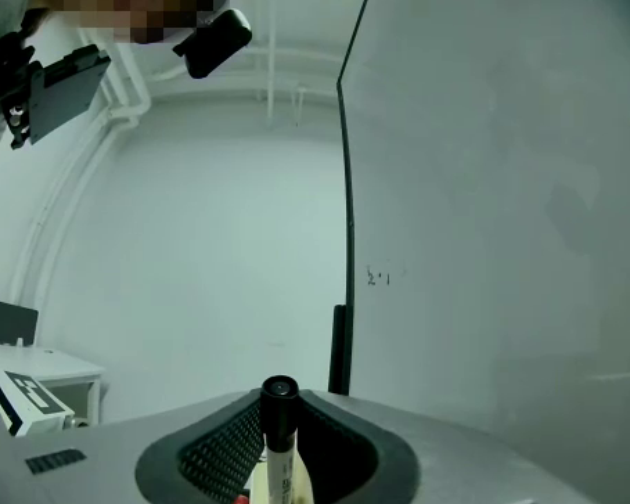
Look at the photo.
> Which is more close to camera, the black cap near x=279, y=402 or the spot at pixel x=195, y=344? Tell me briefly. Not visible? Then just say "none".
The black cap near x=279, y=402, it seems.
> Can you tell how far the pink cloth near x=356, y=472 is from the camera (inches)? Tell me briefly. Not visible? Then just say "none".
none
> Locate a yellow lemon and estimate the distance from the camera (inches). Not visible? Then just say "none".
none
